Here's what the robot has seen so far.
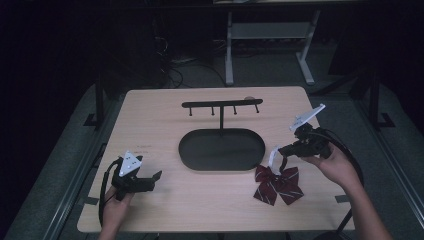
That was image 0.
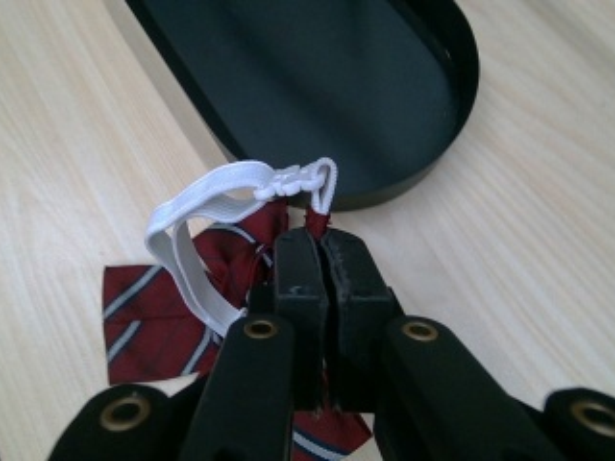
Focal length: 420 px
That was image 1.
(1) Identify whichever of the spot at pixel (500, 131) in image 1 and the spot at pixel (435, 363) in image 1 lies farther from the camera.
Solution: spot at pixel (500, 131) in image 1
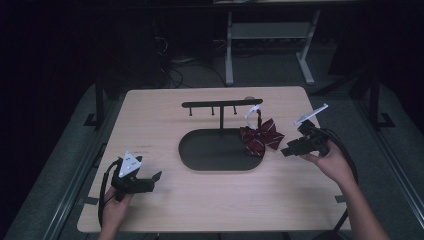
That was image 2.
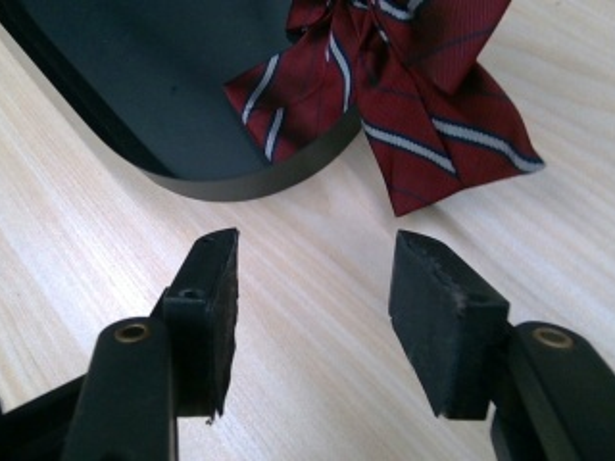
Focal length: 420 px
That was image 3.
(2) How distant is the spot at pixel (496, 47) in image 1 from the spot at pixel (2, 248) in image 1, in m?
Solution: 0.326
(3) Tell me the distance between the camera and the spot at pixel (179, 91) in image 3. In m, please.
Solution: 0.222
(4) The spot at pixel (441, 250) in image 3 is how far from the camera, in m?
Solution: 0.091
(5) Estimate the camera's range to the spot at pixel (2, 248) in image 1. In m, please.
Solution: 0.232
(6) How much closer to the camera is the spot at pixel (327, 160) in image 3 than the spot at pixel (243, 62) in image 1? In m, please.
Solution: 0.064
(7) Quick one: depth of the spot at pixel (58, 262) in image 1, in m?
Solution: 0.231
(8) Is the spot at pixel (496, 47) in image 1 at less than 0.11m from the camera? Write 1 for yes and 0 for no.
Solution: 0
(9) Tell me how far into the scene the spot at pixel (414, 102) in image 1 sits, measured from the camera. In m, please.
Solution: 0.258
